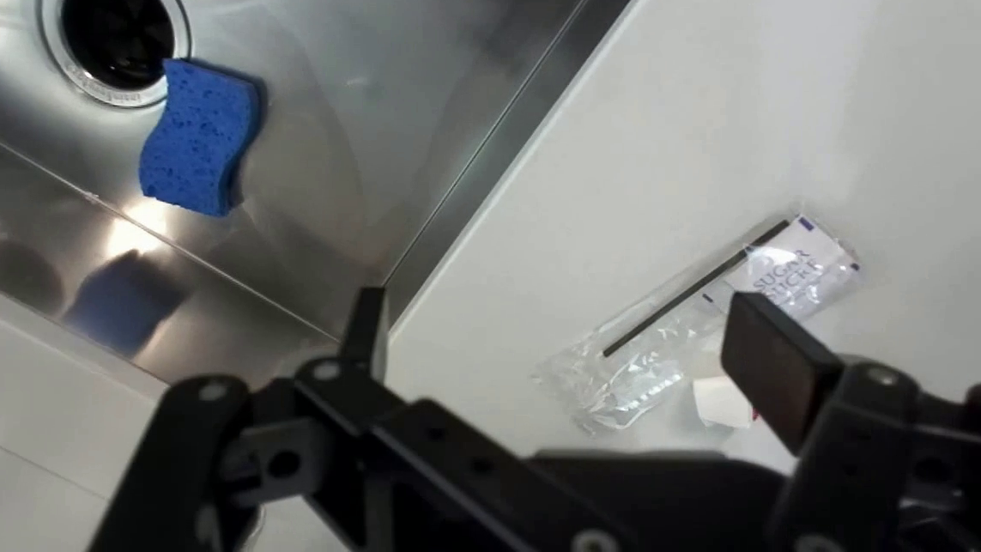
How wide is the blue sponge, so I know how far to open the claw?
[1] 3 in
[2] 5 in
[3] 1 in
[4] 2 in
1
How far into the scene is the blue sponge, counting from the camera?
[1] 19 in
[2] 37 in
1
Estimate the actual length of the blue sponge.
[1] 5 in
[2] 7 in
1
